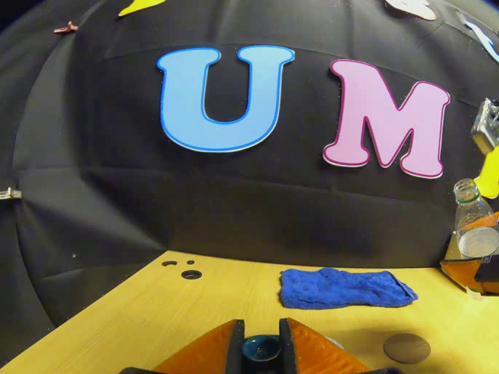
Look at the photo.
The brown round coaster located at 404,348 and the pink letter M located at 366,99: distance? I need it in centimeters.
The straight-line distance between the brown round coaster located at 404,348 and the pink letter M located at 366,99 is 61.5 centimetres.
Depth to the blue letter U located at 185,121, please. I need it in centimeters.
Along the camera's viewing axis, the blue letter U located at 185,121 is 50.1 centimetres out.
